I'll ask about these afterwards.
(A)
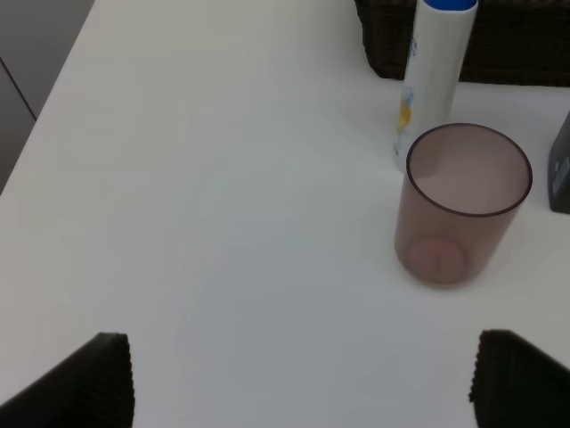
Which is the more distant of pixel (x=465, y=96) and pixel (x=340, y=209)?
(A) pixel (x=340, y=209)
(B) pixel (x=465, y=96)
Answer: B
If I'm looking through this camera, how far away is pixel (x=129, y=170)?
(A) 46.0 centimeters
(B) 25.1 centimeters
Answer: A
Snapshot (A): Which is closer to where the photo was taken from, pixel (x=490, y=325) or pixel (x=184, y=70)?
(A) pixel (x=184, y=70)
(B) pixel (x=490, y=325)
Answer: B
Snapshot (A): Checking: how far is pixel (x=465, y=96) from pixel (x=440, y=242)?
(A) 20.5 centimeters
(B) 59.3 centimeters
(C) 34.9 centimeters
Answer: A
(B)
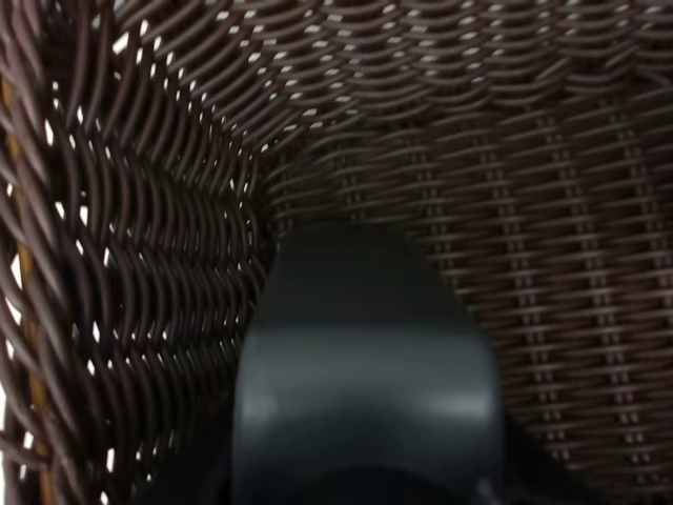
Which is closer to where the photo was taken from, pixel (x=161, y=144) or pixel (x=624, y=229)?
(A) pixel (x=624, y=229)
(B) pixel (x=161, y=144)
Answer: B
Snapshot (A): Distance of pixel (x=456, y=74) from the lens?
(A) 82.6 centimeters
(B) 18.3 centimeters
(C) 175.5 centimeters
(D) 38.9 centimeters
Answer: D
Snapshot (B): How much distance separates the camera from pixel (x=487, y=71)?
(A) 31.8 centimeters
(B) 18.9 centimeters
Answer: B
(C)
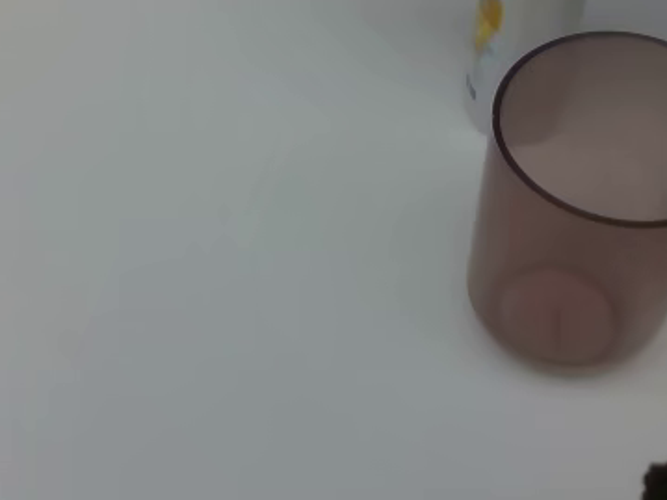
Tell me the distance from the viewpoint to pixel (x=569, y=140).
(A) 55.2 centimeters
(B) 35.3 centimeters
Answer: B
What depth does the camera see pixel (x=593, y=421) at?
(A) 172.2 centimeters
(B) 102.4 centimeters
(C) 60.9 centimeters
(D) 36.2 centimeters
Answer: D
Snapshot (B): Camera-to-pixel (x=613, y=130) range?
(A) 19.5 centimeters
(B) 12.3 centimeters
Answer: A
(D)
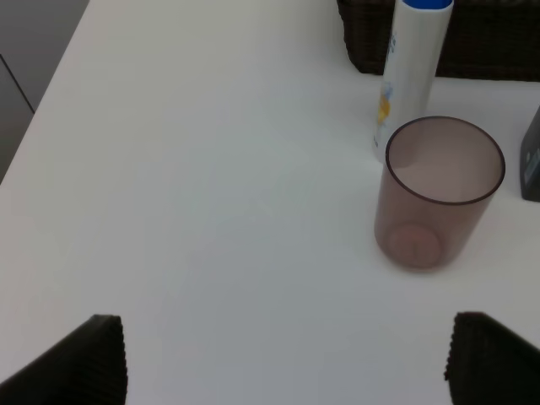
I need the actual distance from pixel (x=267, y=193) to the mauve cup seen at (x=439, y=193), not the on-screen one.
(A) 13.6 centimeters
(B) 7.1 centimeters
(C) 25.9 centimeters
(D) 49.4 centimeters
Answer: A
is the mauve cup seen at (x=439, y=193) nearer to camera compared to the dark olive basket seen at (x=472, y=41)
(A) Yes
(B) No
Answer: A
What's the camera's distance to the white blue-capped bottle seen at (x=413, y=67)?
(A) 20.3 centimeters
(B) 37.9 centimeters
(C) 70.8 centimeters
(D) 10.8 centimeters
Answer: B
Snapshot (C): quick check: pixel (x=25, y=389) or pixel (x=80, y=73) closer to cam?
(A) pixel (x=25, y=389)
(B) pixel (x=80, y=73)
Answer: A
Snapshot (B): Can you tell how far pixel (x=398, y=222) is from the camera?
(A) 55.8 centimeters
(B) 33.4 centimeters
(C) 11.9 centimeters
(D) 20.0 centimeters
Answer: D
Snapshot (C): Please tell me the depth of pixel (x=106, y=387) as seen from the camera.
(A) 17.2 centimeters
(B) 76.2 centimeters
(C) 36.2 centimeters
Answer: C
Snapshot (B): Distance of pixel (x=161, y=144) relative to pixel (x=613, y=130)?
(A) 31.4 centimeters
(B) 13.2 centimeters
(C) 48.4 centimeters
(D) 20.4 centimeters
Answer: B
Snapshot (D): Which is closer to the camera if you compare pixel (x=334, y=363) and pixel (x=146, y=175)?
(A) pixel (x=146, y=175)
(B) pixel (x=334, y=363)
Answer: B
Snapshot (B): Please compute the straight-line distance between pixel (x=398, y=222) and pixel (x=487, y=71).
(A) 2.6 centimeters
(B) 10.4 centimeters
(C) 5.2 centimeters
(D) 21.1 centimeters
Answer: C
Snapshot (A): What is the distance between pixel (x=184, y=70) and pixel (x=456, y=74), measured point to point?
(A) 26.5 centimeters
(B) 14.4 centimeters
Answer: A
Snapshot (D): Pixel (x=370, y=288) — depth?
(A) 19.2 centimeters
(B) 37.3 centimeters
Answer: B
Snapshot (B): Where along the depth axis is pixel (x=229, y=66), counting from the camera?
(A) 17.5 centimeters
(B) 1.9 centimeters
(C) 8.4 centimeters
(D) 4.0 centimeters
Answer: A
